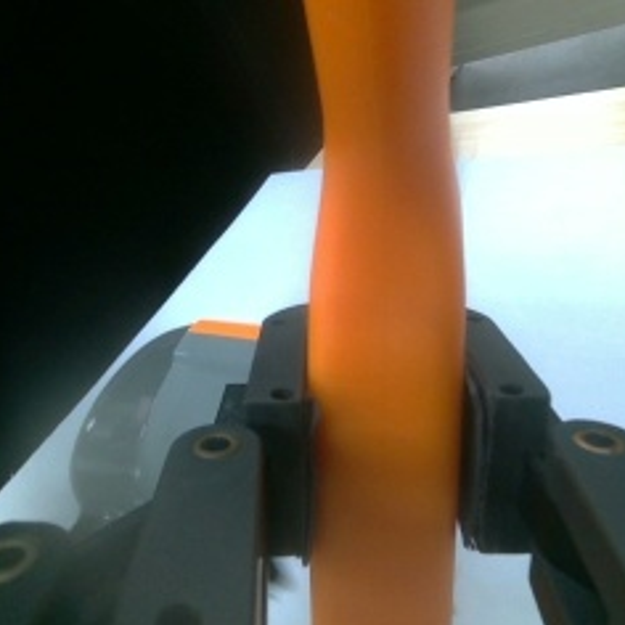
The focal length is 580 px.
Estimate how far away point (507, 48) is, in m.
1.370
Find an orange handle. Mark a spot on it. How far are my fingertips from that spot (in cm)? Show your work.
Where the fingertips would meet: pixel (365, 350), depth ~ 11.2 cm
Orange handle: pixel (387, 268), depth ~ 8.0 cm
Forward = object depth - fingertip depth = 8.0 - 11.2 = -3.2 cm
Right of the fingertips ~ 0.1 cm
Down from the fingertips ~ -1.3 cm
Straight-line distance = sqrt(forward**2 + right**2 + down**2) = sqrt((-3.2)**2 + 0.1**2 + (-1.3)**2) = 3.5 cm
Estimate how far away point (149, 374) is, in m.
0.386
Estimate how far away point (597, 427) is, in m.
0.073
